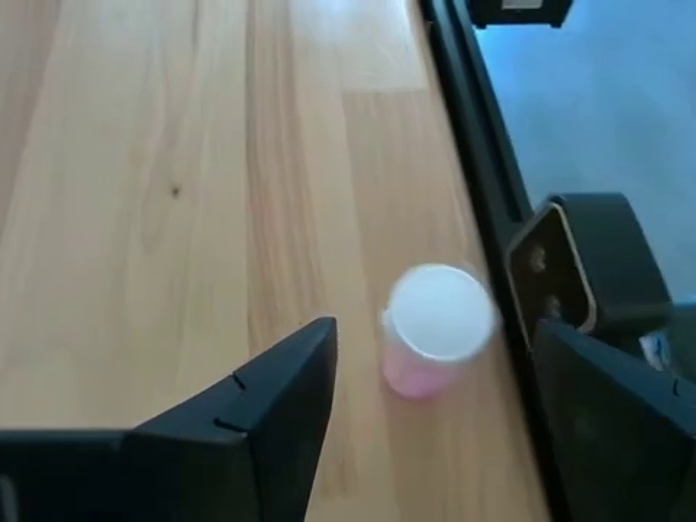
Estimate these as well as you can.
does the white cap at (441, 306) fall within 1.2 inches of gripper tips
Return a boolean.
true
